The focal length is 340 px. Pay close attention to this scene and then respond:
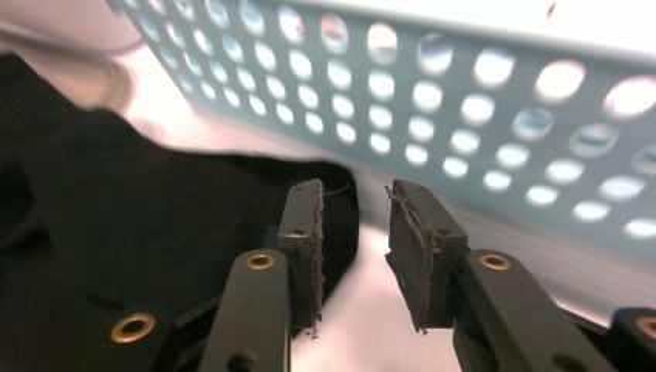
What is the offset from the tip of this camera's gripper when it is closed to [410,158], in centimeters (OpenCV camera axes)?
(2.4, -1.7, 2.0)

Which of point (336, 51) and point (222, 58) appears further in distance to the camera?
point (222, 58)

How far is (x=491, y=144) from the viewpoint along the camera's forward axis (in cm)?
10.6

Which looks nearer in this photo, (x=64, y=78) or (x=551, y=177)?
(x=551, y=177)

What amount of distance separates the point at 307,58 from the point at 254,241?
0.069 metres

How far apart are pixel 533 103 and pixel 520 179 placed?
0.034 meters

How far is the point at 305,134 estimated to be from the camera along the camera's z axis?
15.4 cm

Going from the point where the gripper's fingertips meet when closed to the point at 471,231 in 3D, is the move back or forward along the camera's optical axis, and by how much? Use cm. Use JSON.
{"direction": "forward", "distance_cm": 2.1}

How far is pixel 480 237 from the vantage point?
0.131 m

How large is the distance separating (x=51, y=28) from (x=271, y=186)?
0.661 feet

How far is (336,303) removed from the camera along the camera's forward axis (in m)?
0.125

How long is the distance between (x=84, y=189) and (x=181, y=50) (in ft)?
0.248

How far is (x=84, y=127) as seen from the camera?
174 millimetres

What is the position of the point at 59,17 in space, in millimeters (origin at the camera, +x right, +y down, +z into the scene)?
(-164, -103, 205)

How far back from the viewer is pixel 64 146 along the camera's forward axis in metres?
0.166

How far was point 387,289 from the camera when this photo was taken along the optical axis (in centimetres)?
12.6

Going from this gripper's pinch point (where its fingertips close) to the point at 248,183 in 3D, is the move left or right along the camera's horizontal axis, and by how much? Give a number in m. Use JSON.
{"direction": "left", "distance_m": 0.044}

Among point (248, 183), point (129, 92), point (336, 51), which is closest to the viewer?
point (336, 51)

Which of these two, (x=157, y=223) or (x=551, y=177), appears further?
(x=157, y=223)

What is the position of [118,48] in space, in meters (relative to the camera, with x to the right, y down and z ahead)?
(-0.138, -0.091, 0.221)

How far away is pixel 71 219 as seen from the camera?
135 mm

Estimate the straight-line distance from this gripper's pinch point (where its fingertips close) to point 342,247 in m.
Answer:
0.018

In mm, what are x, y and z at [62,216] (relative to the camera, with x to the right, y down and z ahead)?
(-108, 12, 136)

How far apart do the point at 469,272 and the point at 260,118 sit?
122 mm

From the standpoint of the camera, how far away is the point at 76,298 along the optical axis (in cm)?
11.4

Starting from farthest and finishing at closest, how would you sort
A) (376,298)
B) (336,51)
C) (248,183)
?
(248,183)
(376,298)
(336,51)
